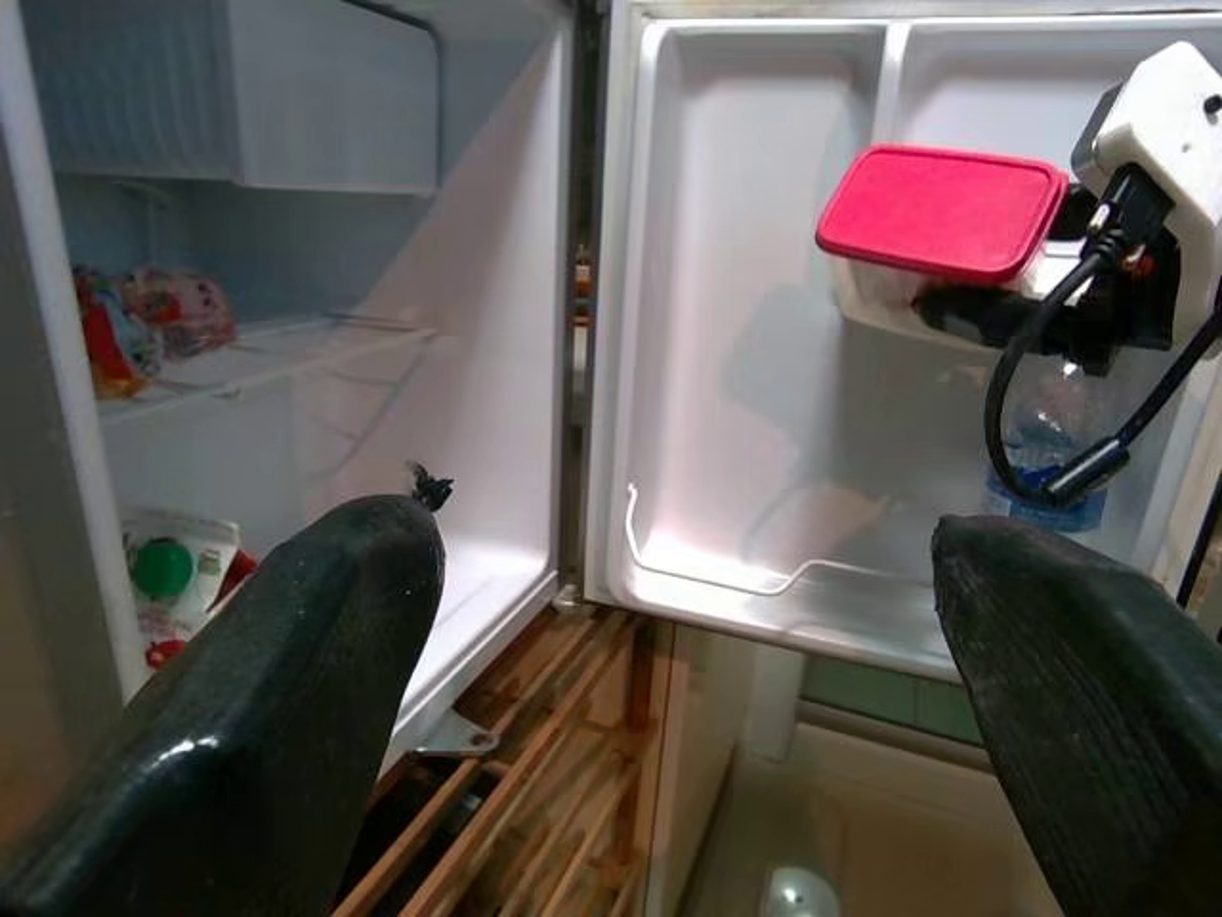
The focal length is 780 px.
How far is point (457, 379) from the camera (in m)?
0.592
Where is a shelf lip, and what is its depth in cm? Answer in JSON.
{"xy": [270, 352], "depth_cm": 50.0}
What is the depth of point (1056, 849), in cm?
7.4
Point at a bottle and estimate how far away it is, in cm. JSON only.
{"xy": [1058, 405], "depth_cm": 43.3}
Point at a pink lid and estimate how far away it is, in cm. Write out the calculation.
Location: (957, 214)
Edges: (832, 197), (1046, 227)
Apparent span = sqrt((1046 - 832)^2 + (227 - 197)^2) = 216 px
Real span: about 9.3 cm
Depth = focal length * real span / apparent span = 780 * 9.3 / 216 = 33.6 cm
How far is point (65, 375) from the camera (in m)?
0.234
